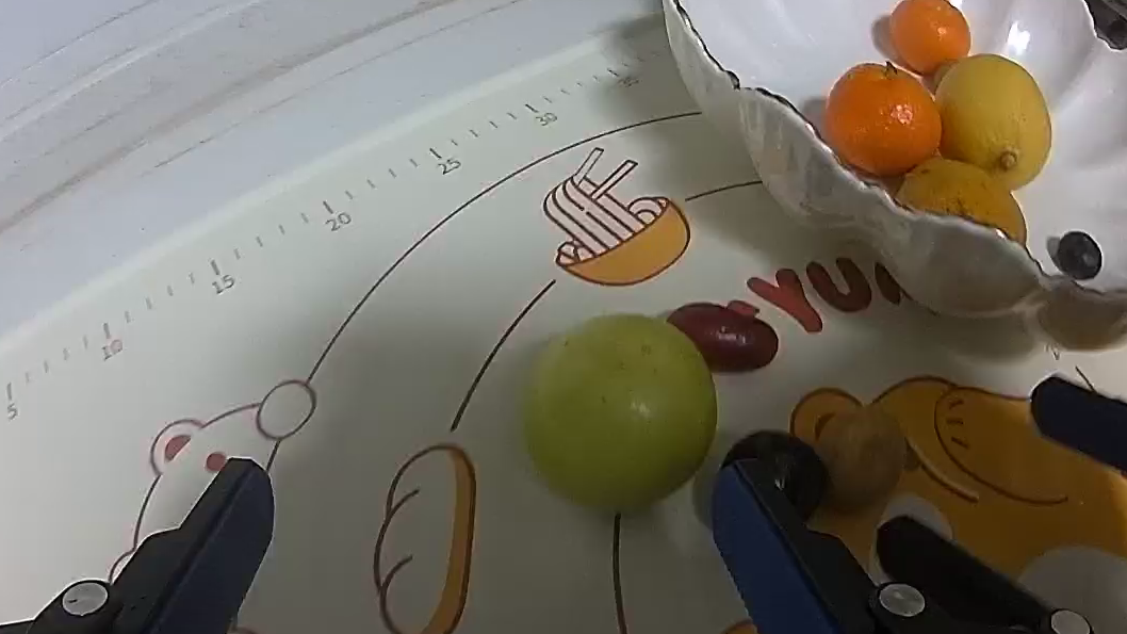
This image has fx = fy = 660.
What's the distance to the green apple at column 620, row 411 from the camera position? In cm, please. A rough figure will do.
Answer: 14 cm
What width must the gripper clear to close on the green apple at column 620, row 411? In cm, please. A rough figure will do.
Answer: 5 cm
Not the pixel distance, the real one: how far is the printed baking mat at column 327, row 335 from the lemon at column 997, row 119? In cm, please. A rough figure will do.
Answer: 25 cm
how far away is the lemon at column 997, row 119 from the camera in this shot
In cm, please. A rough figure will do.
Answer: 18 cm
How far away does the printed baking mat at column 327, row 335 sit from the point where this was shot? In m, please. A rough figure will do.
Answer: 0.21 m
